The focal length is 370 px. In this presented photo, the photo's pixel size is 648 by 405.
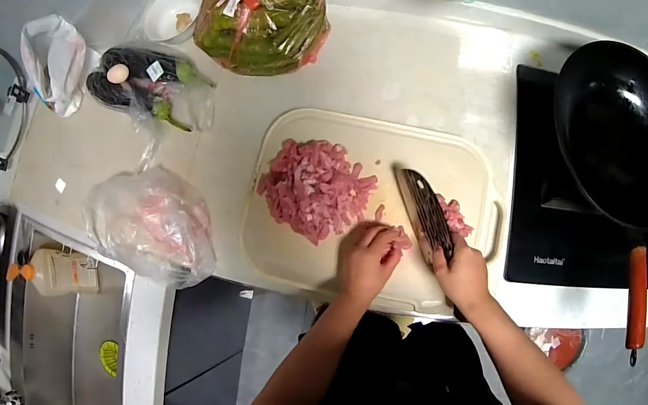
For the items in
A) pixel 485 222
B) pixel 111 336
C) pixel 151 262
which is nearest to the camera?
pixel 485 222

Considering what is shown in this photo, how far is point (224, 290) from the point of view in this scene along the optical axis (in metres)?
1.355

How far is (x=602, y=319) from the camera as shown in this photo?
21.97 inches

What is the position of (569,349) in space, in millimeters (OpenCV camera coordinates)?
(832, 542, 1019)

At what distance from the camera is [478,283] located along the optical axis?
18.50 inches

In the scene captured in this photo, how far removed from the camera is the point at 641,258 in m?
0.395

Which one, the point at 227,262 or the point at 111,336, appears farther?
the point at 111,336

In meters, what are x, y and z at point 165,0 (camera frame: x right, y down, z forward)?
(-0.381, -0.454, 0.717)

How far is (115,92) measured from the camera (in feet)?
2.290

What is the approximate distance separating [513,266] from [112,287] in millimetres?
1005

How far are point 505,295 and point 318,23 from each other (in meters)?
0.610

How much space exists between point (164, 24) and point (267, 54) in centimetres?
32.6

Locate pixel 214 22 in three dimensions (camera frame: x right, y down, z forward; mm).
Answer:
(-209, -326, 610)

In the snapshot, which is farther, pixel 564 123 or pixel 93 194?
pixel 93 194

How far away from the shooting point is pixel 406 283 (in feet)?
1.958

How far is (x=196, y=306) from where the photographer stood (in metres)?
1.238

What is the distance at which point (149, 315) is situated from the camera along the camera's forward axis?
675 millimetres

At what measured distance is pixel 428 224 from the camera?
55.0 centimetres

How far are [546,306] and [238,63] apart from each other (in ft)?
2.419

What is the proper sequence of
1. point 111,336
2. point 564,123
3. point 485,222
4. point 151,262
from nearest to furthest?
1. point 564,123
2. point 485,222
3. point 151,262
4. point 111,336

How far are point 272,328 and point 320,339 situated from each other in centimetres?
104.2

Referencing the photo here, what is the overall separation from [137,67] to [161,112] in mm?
136
